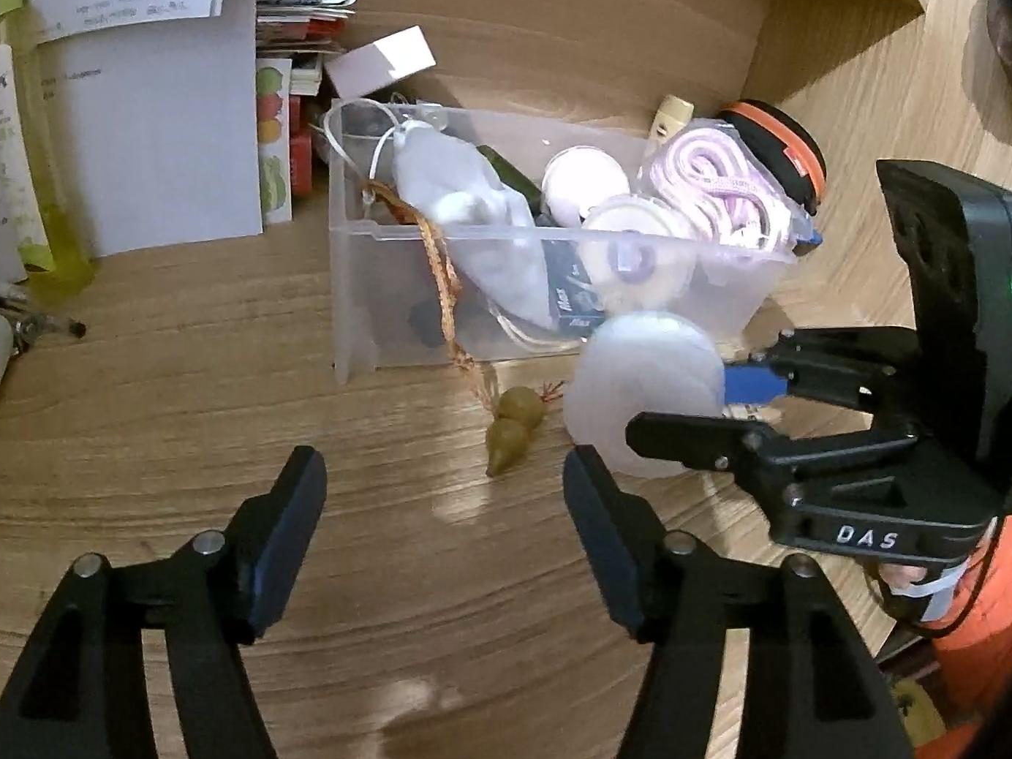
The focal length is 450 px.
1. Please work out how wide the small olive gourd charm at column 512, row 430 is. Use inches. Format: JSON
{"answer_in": 0.7}
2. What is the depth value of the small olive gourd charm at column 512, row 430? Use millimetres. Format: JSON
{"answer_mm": 170}
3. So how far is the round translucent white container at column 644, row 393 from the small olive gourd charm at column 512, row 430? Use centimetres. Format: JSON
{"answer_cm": 5.2}
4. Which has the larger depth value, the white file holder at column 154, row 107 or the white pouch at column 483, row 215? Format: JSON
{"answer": "white file holder"}
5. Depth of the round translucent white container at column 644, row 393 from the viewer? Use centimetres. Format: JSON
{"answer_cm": 15.5}
